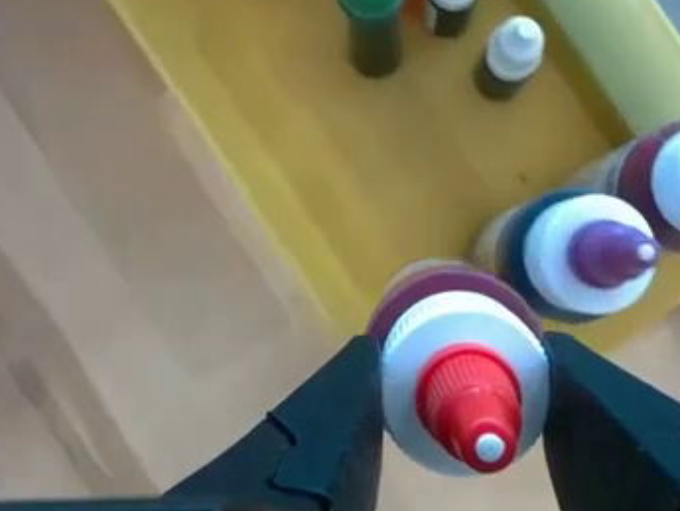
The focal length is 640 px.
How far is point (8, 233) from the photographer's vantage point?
9.80 inches

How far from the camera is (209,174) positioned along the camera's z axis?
24.4 cm

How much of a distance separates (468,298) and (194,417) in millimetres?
167

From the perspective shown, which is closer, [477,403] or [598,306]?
[477,403]

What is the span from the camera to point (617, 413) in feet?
0.240

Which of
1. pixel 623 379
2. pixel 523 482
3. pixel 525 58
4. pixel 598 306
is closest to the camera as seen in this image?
pixel 623 379

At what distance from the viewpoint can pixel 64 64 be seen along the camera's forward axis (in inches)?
9.82

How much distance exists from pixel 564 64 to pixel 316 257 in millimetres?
116

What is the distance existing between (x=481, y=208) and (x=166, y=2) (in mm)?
139

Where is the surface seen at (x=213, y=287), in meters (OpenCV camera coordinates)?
(-0.045, 0.012, 0.243)

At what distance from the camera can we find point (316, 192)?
24.2 centimetres

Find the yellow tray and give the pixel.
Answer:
(229,129)

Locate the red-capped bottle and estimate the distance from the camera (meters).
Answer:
(460, 389), 0.087 meters

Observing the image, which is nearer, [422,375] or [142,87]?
[422,375]

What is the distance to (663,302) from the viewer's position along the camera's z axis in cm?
16.6

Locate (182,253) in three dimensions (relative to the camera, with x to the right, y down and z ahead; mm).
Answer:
(-57, -1, 244)

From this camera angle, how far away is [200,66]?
0.245 metres

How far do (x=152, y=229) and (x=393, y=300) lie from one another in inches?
6.08

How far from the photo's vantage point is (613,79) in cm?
20.6

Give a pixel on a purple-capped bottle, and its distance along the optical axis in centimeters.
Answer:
(592, 251), 13.1 centimeters
